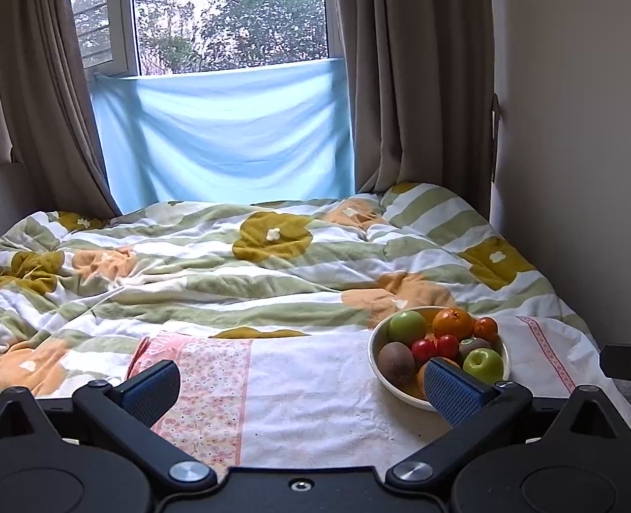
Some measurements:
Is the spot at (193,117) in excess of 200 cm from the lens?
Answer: no
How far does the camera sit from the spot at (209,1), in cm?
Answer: It's about 134.3 cm away.
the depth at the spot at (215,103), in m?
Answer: The depth is 1.522 m.
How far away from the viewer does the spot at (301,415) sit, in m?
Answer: Around 0.439 m.
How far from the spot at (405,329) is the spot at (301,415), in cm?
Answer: They're about 18.3 cm apart.
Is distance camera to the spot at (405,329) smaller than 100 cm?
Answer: yes
